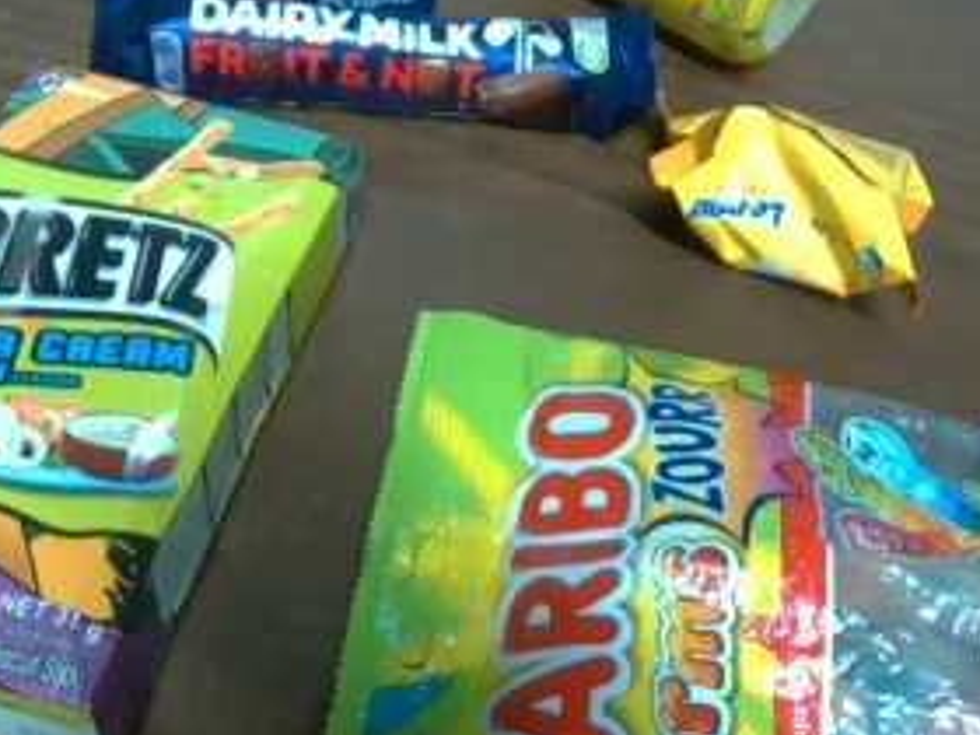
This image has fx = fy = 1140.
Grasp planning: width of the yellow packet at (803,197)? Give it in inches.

1.5 inches

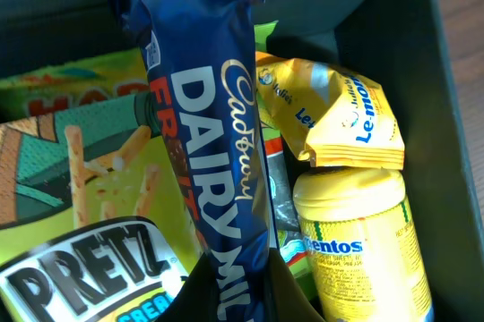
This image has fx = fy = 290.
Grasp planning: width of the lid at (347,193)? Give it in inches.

0.9 inches

